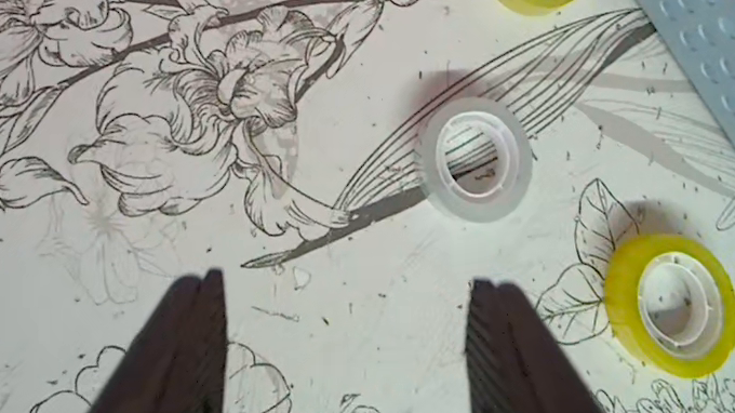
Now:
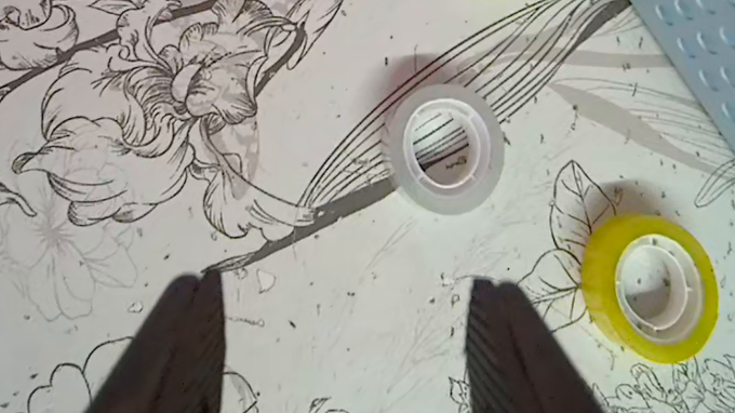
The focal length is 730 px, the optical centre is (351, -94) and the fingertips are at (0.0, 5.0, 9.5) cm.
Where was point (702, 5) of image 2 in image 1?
[725, 31]
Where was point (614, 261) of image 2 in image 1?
[636, 276]
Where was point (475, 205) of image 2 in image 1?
[502, 216]
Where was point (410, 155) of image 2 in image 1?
[441, 164]
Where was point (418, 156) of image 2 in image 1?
[449, 166]
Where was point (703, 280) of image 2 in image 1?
[723, 300]
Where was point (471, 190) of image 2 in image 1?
[499, 201]
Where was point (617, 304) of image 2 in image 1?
[639, 319]
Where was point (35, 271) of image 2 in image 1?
[86, 257]
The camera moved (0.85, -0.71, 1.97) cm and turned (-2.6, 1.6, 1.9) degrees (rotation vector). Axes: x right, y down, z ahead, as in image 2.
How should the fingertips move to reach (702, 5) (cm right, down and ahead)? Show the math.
Match in image 1: (725, 31)
Lens distortion: small, but non-square pixels can throw off triangulation
Estimated depth ≈ 27.8 cm
Right of the camera ≈ 13.4 cm
Down from the camera ≈ 3.6 cm
Offset = (right, down, depth) - fingertips = (13.4, 3.6, 27.8) - (0.0, 5.0, 9.5) = (13.4, -1.4, 18.3) cm
Would the fingertips close on that exact spot? no
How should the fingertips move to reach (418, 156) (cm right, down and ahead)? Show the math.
Match in image 1: (449, 166)
Lens distortion: small
With the camera's turn undone = (449, 166) rotated by (2.6, -1.6, -1.9) degrees = (435, 125)
Shift in y = 125 - 156 = -31 px
Pixels from centre = 125 - (-94) = 219 px
Depth = (focal length * move down - pixels from centre * move ahead) / shift = (730 * (-0.71) - 219 * 1.97) / (-31) = (-518.3 - 431.43) / (-31) = -949.73 / (-31) = 30.6 cm
Right of the camera ≈ 2.8 cm
Down from the camera ≈ 9.8 cm
Offset = (right, down, depth) - fingertips = (2.8, 9.8, 30.6) - (0.0, 5.0, 9.5) = (2.8, 4.8, 21.1) cm
Would the fingertips close on that exact spot? no
